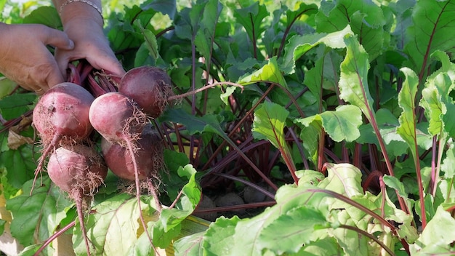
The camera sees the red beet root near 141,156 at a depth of 40.5 inches.
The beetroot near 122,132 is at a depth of 39.2 inches.
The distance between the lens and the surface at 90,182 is 40.1 inches.
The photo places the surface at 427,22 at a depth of 41.3 inches.
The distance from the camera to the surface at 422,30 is 41.7 inches.
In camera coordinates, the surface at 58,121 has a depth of 39.7 inches.
